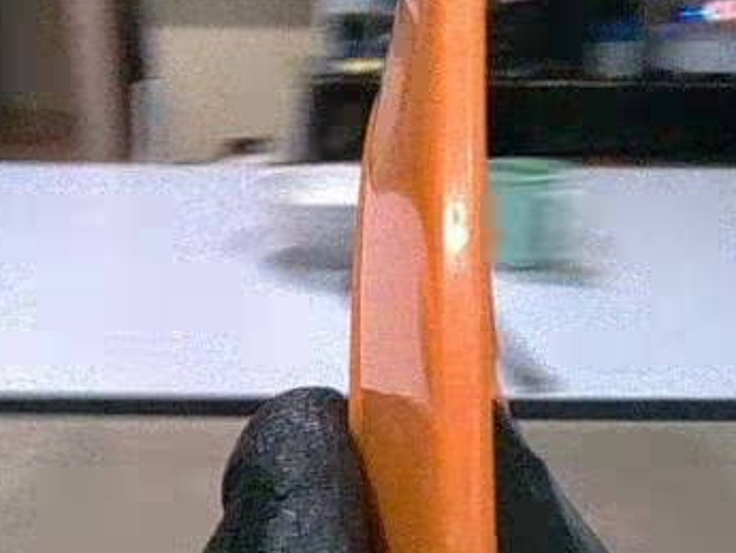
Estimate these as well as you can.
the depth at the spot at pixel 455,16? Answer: Around 2.8in.
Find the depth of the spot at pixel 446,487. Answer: Around 2.3in.
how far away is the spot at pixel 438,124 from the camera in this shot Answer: Around 2.7in.
